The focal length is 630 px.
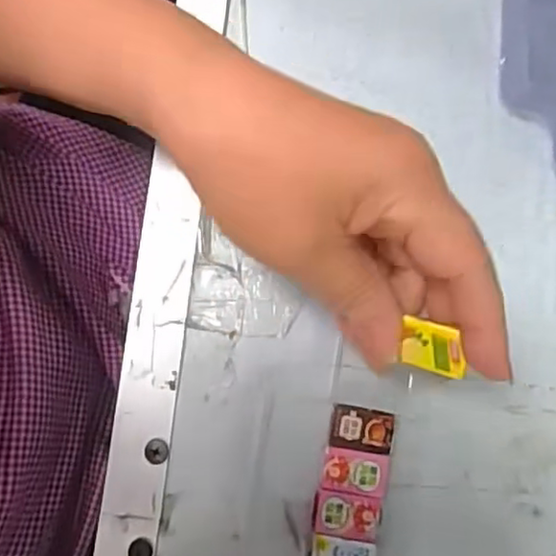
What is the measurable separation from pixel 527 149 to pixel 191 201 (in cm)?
15.3

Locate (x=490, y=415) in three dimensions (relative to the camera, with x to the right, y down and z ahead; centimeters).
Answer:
(8.9, 5.7, 26.6)

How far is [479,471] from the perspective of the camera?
26.2cm

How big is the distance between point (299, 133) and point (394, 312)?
2.83 inches

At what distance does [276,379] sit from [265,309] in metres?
0.030

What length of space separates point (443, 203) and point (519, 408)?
0.392 ft

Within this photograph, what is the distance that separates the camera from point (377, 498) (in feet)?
0.826

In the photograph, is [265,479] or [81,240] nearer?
[265,479]

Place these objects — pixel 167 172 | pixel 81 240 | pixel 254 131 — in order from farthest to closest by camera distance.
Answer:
pixel 81 240
pixel 167 172
pixel 254 131

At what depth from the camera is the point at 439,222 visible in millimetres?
192

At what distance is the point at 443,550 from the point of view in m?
0.257

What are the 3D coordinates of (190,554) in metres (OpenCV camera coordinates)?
(-0.036, 0.112, 0.257)

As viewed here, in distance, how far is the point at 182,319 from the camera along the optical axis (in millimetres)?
271

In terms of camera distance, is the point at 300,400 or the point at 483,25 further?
the point at 483,25

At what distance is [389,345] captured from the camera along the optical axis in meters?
0.226

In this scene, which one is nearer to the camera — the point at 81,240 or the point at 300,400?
the point at 300,400

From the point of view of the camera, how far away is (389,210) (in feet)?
0.636

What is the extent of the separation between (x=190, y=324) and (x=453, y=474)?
0.126 meters

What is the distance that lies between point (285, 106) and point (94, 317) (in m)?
0.172

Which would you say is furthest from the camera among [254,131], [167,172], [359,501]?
[167,172]

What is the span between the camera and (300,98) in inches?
7.73

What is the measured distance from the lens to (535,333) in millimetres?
272

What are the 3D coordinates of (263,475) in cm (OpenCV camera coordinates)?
(-0.6, 8.1, 26.1)
